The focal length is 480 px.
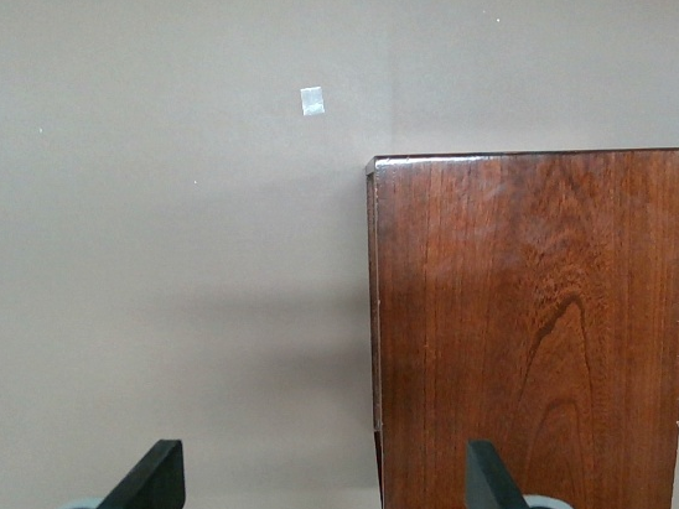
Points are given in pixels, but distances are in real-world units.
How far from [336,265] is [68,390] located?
375mm

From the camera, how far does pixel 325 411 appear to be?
61.0 cm

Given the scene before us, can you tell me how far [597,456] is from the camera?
1.289 feet

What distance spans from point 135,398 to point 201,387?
85mm

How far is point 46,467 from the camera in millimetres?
621

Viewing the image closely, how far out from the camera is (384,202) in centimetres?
36.5

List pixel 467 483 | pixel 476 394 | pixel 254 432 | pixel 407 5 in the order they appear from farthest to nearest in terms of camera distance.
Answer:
pixel 254 432, pixel 407 5, pixel 476 394, pixel 467 483

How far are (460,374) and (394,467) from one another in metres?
0.098

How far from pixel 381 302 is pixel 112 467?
475 mm

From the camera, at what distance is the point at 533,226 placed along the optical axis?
36.6 centimetres

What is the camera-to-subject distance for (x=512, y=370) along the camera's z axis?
0.383 metres

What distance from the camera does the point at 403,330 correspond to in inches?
14.90

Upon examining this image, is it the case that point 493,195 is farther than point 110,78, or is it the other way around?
point 110,78

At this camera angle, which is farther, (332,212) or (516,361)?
(332,212)

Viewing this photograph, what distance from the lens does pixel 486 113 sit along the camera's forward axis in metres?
0.562

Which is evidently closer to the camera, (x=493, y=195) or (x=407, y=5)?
(x=493, y=195)

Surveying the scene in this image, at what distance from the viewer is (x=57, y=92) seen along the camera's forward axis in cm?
56.1

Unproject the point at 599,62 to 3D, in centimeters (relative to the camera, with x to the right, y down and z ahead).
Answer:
(30.2, -22.3, 55.4)

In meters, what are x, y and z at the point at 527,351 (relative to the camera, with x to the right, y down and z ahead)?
(0.152, 0.078, 0.380)

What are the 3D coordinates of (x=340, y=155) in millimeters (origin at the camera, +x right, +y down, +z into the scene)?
(1, -116, 569)

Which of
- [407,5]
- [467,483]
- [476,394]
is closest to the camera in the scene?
[467,483]

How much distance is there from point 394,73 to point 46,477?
26.49 inches

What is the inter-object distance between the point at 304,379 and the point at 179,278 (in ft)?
0.653
